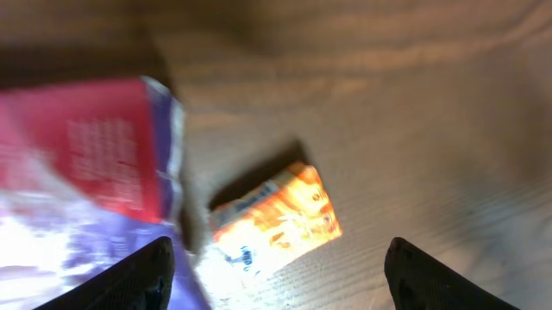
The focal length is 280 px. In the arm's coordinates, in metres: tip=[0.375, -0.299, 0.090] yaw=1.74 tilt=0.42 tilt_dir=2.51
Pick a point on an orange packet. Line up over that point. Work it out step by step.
Orange packet: at (274, 224)
Going straight down, the gripper lands at: (232, 182)
Offset right in the image ≈ 0.020 m
Offset up in the image ≈ -0.019 m
Image right, in the arm's axes = (cos(yaw), sin(yaw)) = (cos(1.74), sin(1.74)) = (-0.168, 0.986)
Image up, in the arm's axes = (-sin(yaw), cos(yaw)) = (-0.986, -0.168)
Move = offset right · image right + offset up · image up = 0.020 · (-0.168, 0.986) + (-0.019) · (-0.986, -0.168) = (0.015, 0.023) m
Target = tip + move = (0.375, -0.299) + (0.015, 0.023) = (0.390, -0.276) m
Distance to move = √(0.015² + 0.023²) = 0.027 m
Lined up already (within 0.02 m)? 0.027 ≥ 0.02, so no
